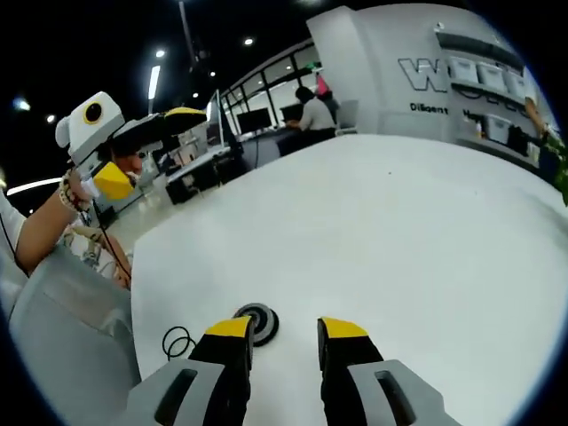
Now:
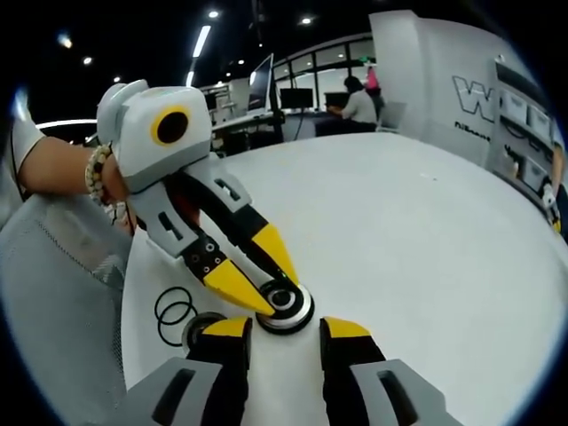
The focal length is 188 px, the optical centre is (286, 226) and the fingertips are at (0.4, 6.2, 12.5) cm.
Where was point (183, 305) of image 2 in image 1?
[183, 340]
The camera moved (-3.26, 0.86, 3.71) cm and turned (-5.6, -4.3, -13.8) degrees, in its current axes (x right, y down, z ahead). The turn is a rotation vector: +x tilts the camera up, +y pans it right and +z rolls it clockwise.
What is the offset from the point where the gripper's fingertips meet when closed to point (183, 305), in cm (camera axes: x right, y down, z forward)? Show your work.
In image 1: (183, 340)
Lens distortion: too large to triangulate
Depth by eye ≈ 14.2 cm
Right of the camera ≈ -9.4 cm
Down from the camera ≈ 7.2 cm
Offset = (right, down, depth) − fingertips = (-9.4, 7.2, 14.2) − (0.4, 6.2, 12.5) = (-9.8, 1.0, 1.7) cm
Would the fingertips close on that exact spot? no
